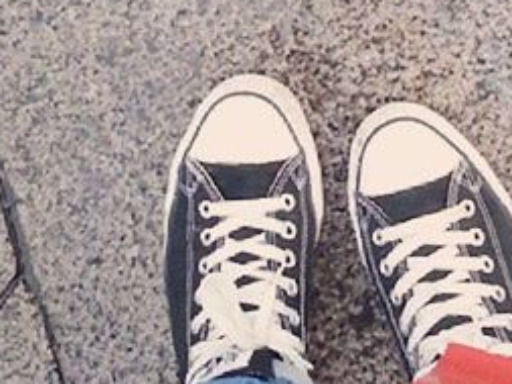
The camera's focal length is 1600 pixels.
[request] How broad is the black high-top sneaker @ 241,233? Roughly is fine. Don't use digits.
[reply] one hundred millimetres
[request] Depth of the white rubber toe cap @ 243,132 from the viewer? Roughly is fine. Don't use digits.
[reply] one thousand fifty-nine millimetres
[request] Quick one: depth of the black high-top sneaker @ 241,233? Roughly is fine. Don't use digits.
[reply] one thousand eighty-five millimetres
